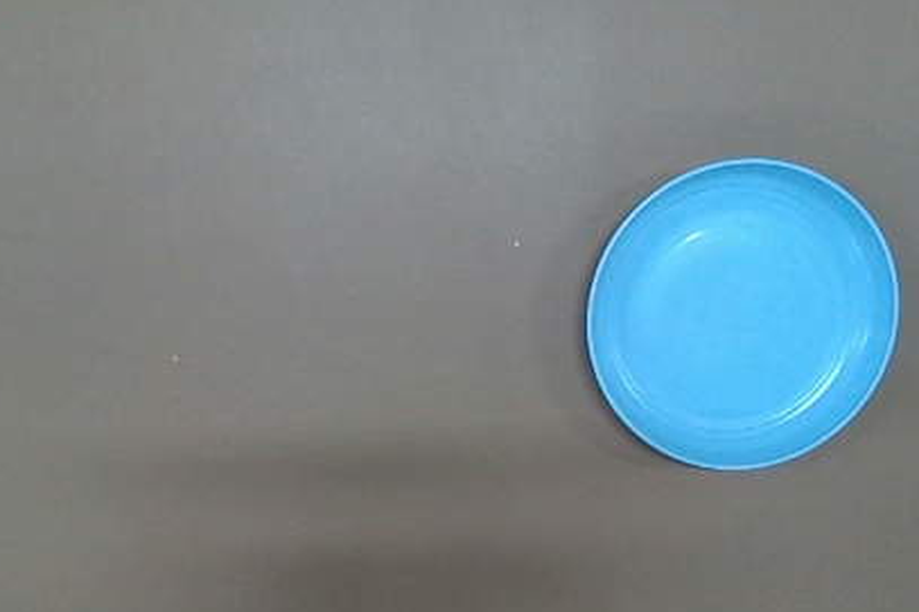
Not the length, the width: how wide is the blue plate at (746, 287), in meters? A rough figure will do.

0.20

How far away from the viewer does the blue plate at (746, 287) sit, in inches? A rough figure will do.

22

